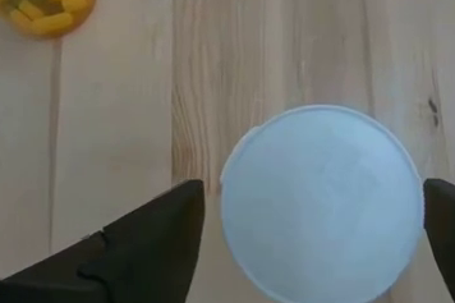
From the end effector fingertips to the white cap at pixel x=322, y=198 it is 0.020 metres.
